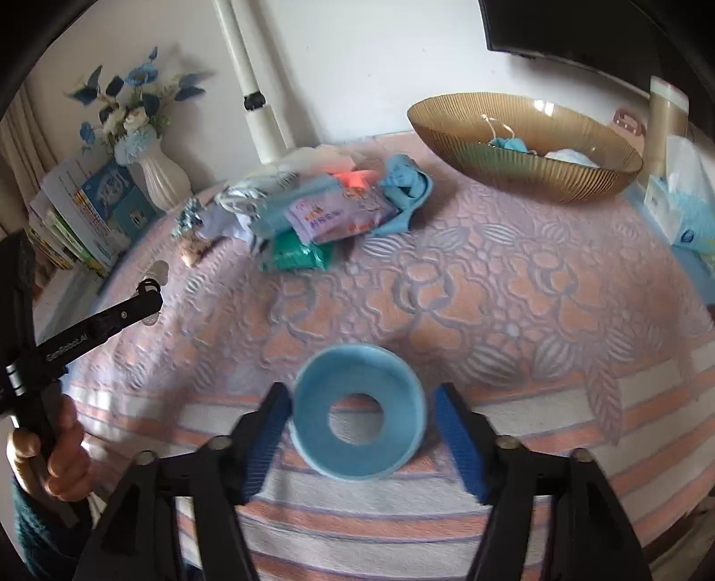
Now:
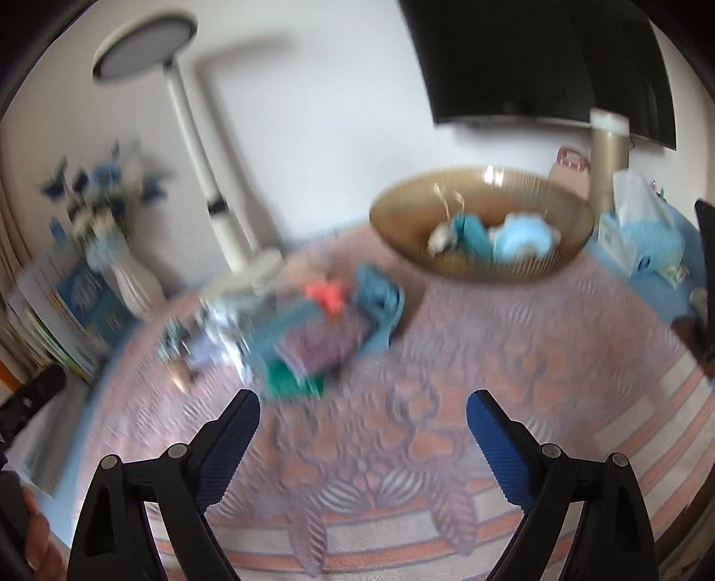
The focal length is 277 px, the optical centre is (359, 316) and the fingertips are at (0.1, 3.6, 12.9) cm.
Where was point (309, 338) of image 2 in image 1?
[323, 209]
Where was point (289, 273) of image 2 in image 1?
[315, 154]
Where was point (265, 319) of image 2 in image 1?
[283, 193]
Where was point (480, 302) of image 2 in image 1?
[513, 211]
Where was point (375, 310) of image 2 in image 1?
[400, 196]
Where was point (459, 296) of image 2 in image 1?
[491, 202]
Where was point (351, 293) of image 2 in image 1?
[377, 181]
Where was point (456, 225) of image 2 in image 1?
[499, 140]
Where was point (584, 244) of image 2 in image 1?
[629, 182]
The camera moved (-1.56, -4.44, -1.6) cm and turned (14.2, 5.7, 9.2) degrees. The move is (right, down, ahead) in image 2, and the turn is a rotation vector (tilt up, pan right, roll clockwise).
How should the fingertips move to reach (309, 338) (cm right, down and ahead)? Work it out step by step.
Same point in image 1: (323, 209)
Lens distortion: too large to triangulate
Depth ~ 22.5 cm
Right of the camera = (x - centre x) * depth / focal length = (309 - 359) * 22.5 / 277 = -4.1 cm
Down from the camera = (y - centre y) * depth / focal length = (338 - 316) * 22.5 / 277 = 1.8 cm
From the fingertips = (right, down, depth) - fingertips = (-4.1, 1.8, 22.5) - (0.1, 3.6, 12.9) = (-4.2, -1.8, 9.6) cm
Between the fingers? no
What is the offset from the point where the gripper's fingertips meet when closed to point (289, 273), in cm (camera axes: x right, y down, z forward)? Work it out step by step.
Same point in image 1: (315, 154)
Lens distortion: too large to triangulate
Depth ~ 31.8 cm
Right of the camera ~ -8.3 cm
Down from the camera ~ -5.0 cm
From the fingertips = (right, down, depth) - fingertips = (-8.3, -5.0, 31.8) - (0.1, 3.6, 12.9) = (-8.4, -8.6, 18.9) cm
Between the fingers? no
